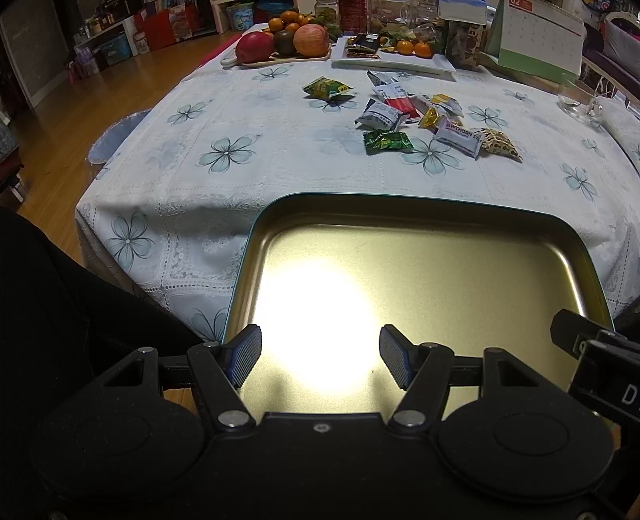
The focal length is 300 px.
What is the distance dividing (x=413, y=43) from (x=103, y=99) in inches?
80.97

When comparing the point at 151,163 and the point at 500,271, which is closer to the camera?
the point at 500,271

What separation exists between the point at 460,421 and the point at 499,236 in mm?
241

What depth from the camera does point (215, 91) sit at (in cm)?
46.6

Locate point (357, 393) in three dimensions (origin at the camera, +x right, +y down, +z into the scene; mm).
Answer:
(23, 88, 186)

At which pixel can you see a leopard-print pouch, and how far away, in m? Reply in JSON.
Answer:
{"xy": [499, 145], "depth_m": 0.319}

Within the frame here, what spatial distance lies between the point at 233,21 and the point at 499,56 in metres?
2.340

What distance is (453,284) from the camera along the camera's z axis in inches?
8.87

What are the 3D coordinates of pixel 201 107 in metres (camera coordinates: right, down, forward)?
(-0.209, -0.263, 0.433)

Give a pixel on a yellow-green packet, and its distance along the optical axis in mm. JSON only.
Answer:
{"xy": [327, 86], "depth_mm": 394}

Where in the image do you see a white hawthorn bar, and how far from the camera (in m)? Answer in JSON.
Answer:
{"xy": [457, 138], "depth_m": 0.323}

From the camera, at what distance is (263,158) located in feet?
1.094

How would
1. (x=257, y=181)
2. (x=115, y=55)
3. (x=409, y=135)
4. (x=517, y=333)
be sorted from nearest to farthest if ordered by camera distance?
(x=517, y=333) < (x=257, y=181) < (x=409, y=135) < (x=115, y=55)

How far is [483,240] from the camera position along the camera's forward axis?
0.246m

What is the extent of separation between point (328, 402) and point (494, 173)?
1.018 feet

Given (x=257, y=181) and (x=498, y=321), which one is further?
(x=257, y=181)

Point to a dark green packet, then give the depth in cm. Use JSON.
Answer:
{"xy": [386, 141], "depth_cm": 32.2}

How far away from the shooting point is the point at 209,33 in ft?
6.293

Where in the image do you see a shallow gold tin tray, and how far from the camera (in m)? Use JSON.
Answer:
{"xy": [459, 207], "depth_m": 0.235}

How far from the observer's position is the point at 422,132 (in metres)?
0.351

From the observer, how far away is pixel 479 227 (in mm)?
248

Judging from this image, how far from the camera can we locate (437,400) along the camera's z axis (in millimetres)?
66
